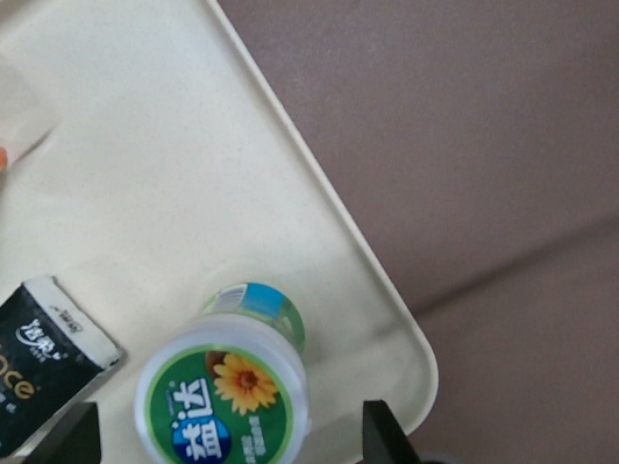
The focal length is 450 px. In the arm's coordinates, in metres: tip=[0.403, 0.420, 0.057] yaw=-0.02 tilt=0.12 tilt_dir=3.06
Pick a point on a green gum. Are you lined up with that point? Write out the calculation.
Green gum: pixel (225, 411)
Spot straight below the gripper: (235, 405)
Gap right in the picture ≈ 0.001 m
Gap up in the picture ≈ 0.007 m
Picture right, in the arm's axes = (cos(yaw), sin(yaw)) = (cos(-0.02), sin(-0.02)) = (1.000, -0.020)
Picture up, in the arm's axes = (-sin(yaw), cos(yaw)) = (0.020, 1.000)
Move = gap right × picture right + gap up × picture up = 0.001 × (1.000, -0.020) + 0.007 × (0.020, 1.000) = (0.001, 0.007) m
New position = tip + move = (0.403, 0.420) + (0.001, 0.007) = (0.404, 0.427) m
Length of the move = √(0.001² + 0.007²) = 0.007 m
Lined up (within 0.02 m)? 0.007 < 0.02, so yes
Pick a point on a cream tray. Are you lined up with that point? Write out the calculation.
Cream tray: pixel (178, 181)
Spot straight below the gripper: (235, 405)
Gap right in the picture ≈ -0.038 m
Gap up in the picture ≈ 0.079 m
Picture right, in the arm's axes = (cos(yaw), sin(yaw)) = (cos(-0.02), sin(-0.02)) = (1.000, -0.020)
Picture up, in the arm's axes = (-sin(yaw), cos(yaw)) = (0.020, 1.000)
Move = gap right × picture right + gap up × picture up = -0.038 × (1.000, -0.020) + 0.079 × (0.020, 1.000) = (-0.036, 0.080) m
New position = tip + move = (0.403, 0.420) + (-0.036, 0.080) = (0.367, 0.500) m
Length of the move = √((-0.036)² + 0.080²) = 0.088 m
Lined up (within 0.02 m)? 0.088 ≥ 0.02, so no
